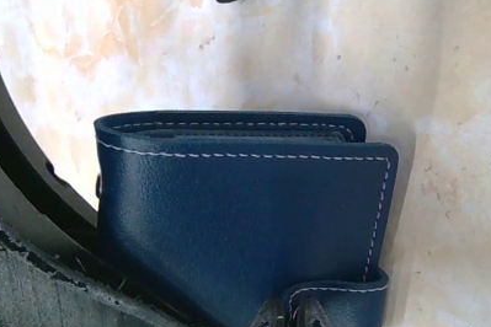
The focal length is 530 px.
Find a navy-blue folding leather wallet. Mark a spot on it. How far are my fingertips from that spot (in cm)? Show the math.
Where the fingertips would meet: at (293, 309), depth ≈ 14.9 cm
Navy-blue folding leather wallet: at (244, 208), depth ≈ 13.4 cm
Ahead = object depth − fingertip depth = 13.4 − 14.9 = -1.5 cm
Right of the fingertips ≈ -1.2 cm
Down from the fingertips ≈ -2.7 cm
Distance = √(ahead² + right² + down²) = √((-1.5)² + (-1.2)² + (-2.7)²) = 3.3 cm
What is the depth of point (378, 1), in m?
0.14
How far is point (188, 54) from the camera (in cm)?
19.8
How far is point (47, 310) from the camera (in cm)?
12.7
